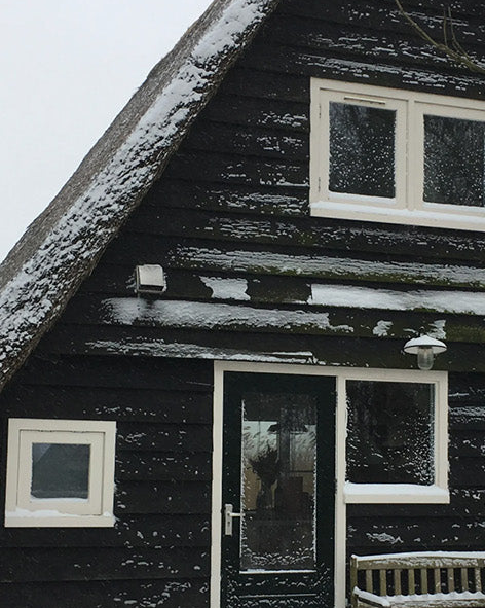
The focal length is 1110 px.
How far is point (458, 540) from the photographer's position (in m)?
8.41

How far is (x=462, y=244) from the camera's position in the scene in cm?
877

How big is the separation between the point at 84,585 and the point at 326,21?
4.57 metres

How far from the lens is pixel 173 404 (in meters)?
7.93

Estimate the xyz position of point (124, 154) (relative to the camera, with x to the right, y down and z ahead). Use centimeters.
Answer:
(-76, -96, 738)

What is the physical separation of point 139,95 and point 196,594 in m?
5.70

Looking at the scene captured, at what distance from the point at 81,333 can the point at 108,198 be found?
97 cm

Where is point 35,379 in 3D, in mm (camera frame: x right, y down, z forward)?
(-1395, 513, 7645)

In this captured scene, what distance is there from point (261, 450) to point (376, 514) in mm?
1017

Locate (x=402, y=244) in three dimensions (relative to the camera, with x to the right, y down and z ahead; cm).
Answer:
(124, -46, 862)

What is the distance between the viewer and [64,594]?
7.51 meters

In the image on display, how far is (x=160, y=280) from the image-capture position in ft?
25.5

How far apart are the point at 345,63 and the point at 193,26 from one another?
9.33ft

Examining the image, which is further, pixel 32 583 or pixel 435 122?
pixel 435 122

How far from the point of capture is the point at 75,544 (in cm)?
758

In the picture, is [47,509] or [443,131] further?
[443,131]

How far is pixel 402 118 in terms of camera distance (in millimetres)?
8839

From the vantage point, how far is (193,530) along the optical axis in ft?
25.7

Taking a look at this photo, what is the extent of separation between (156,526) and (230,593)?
748 millimetres

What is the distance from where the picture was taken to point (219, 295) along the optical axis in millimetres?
8014
